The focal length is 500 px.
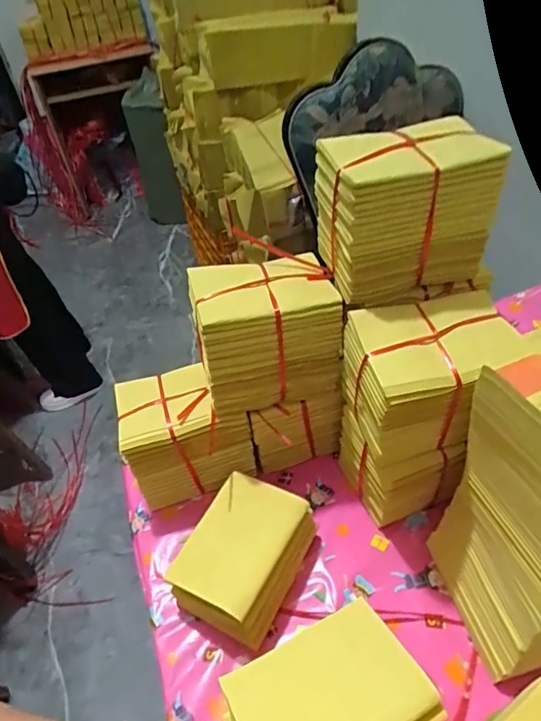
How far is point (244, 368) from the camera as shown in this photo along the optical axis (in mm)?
585

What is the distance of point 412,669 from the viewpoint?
0.45 metres

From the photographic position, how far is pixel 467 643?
1.836 ft

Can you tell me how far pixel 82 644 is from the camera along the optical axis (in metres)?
1.32

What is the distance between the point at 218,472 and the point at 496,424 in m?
0.38

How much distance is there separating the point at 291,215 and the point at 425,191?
0.93 metres

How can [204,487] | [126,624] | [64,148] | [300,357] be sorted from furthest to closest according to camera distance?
[64,148] → [126,624] → [204,487] → [300,357]

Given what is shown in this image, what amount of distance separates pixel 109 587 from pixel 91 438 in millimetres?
542

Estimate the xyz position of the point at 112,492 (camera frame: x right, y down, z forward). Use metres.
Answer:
(-0.496, 0.416, 1.582)

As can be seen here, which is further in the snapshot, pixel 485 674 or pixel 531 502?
pixel 485 674

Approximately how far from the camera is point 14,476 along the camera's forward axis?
1.58 m

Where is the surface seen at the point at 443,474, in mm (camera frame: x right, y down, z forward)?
(211, 138, 613)

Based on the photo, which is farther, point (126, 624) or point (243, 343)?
point (126, 624)

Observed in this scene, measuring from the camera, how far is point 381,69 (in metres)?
1.09

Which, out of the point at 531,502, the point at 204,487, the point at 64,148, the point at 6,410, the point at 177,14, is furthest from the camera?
the point at 64,148

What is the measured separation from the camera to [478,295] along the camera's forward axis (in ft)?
1.81

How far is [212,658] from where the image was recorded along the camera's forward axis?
22.37 inches

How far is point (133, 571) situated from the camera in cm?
141.4

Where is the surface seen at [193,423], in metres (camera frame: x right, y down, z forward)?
(-0.095, 0.078, 0.626)

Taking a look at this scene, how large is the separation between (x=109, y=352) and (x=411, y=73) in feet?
4.86

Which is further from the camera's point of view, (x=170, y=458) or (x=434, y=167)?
(x=170, y=458)

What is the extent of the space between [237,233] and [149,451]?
117.3cm

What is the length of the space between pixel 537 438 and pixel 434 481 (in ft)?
0.71
